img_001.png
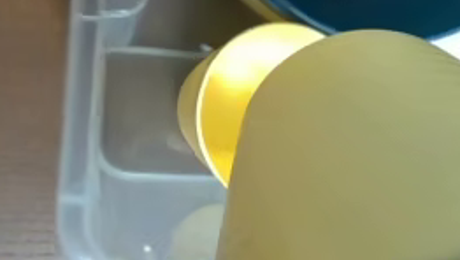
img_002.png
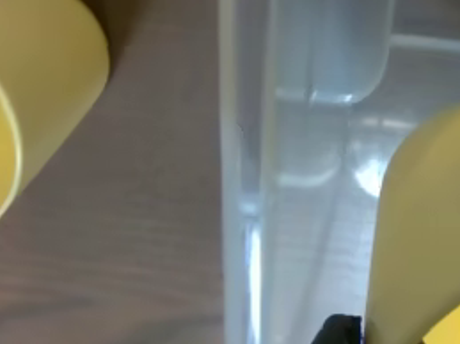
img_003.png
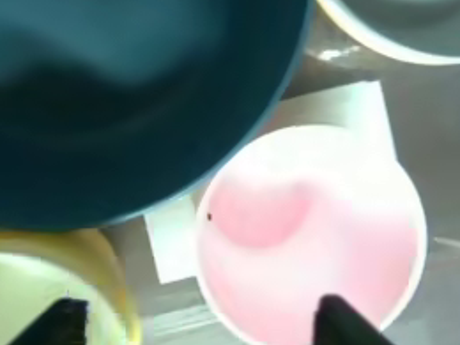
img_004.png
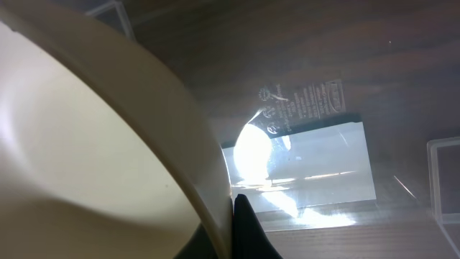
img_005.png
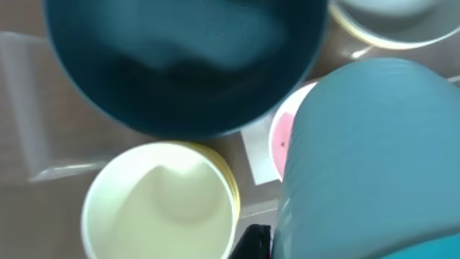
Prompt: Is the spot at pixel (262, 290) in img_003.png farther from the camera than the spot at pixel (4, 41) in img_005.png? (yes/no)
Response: No

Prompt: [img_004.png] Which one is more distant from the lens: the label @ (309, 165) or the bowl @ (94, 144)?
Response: The label

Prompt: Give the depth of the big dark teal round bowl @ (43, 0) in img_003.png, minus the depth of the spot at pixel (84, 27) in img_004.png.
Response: 155 mm

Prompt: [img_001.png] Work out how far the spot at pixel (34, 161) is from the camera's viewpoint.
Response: 300 mm

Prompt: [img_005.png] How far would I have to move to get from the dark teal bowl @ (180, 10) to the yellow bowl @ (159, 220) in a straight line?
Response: 148 mm

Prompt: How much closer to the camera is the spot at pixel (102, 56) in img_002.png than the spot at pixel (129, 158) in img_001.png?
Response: 73 mm

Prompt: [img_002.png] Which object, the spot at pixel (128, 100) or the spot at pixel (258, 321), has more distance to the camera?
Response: The spot at pixel (258, 321)

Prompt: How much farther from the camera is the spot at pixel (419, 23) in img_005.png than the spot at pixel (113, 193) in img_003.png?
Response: 85 mm

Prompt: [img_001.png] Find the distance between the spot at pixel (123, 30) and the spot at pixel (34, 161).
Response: 85 mm

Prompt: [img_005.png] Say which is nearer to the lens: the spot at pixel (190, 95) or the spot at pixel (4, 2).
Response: The spot at pixel (190, 95)

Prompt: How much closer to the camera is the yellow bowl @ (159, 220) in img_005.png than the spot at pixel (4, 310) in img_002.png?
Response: 60 mm

